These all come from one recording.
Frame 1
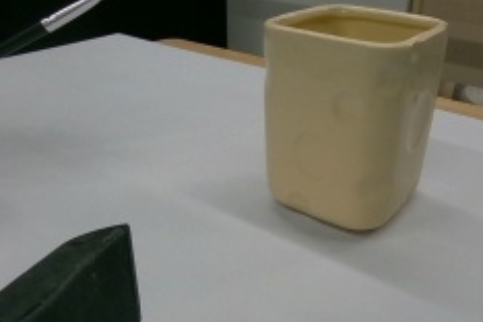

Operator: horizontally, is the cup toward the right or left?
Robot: Right
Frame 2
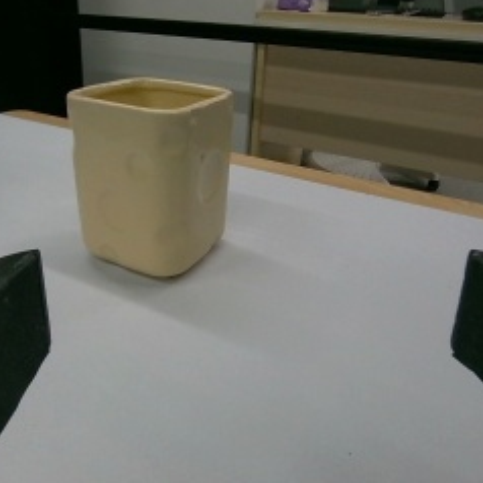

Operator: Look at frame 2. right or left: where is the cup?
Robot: Left
